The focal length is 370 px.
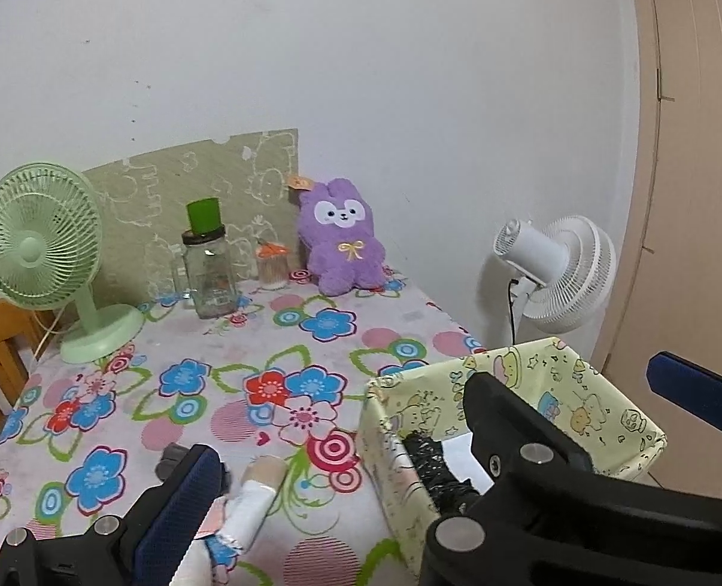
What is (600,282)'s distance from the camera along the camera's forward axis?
64.0cm

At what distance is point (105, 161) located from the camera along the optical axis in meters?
0.52

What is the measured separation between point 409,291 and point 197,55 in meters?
0.58

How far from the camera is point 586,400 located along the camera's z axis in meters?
0.27

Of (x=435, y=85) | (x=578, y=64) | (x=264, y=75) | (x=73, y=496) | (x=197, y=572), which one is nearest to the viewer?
(x=197, y=572)

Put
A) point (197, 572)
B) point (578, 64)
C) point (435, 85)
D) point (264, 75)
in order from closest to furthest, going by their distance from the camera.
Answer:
point (197, 572) → point (264, 75) → point (435, 85) → point (578, 64)

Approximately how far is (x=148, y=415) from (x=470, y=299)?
794 millimetres

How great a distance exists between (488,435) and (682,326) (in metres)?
1.20

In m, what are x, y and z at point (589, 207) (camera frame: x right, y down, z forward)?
(0.694, -0.289, 0.960)

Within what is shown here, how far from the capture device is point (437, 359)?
45.4 cm

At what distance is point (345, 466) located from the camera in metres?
0.31

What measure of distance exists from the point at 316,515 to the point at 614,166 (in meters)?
1.24

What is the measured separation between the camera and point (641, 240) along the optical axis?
0.94 m

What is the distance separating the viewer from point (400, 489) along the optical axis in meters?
0.19

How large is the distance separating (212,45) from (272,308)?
49.6cm

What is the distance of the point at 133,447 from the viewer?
0.32 m

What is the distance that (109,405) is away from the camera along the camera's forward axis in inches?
14.73

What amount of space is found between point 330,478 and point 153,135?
61.7 centimetres

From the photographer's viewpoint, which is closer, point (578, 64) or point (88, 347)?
point (88, 347)

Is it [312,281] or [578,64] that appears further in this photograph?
[578,64]

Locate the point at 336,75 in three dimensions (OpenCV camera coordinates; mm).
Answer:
(-47, -415, 611)

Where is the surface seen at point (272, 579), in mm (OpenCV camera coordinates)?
(-67, 206, 203)
